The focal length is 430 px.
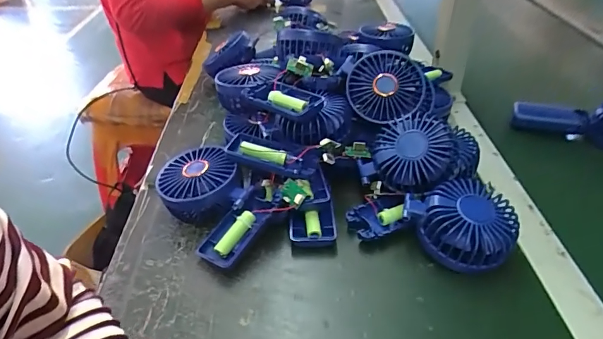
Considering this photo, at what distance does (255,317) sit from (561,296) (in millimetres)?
259

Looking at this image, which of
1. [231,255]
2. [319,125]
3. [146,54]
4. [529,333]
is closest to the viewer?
[529,333]

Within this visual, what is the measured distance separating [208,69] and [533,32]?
26.19 inches

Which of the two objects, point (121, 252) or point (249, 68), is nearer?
point (121, 252)

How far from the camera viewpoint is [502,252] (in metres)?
0.376

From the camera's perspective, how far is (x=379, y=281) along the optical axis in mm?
392

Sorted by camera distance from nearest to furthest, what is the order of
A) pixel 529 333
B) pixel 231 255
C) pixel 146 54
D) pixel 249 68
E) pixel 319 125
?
pixel 529 333, pixel 231 255, pixel 319 125, pixel 249 68, pixel 146 54

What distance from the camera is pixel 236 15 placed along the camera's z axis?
37.50 inches

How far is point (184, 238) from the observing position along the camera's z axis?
1.428ft

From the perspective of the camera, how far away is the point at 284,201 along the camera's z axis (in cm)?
42.8

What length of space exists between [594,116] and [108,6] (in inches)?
34.41

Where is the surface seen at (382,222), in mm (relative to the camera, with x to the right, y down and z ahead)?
(83, 55, 438)

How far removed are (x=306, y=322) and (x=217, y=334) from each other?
0.073m

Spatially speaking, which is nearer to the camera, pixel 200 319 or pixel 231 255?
pixel 200 319

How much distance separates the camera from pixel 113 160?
108.8 cm

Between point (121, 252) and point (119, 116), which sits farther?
point (119, 116)

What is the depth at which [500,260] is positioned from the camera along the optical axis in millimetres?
378

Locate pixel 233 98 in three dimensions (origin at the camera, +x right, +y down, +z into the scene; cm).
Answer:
(-8.4, -8.7, 52.6)

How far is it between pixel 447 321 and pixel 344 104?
0.823ft

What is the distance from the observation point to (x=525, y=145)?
2.032 ft

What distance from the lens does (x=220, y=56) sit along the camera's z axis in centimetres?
64.8

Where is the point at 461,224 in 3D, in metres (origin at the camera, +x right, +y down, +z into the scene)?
(0.142, 0.049, 0.379)

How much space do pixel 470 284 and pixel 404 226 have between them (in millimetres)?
81
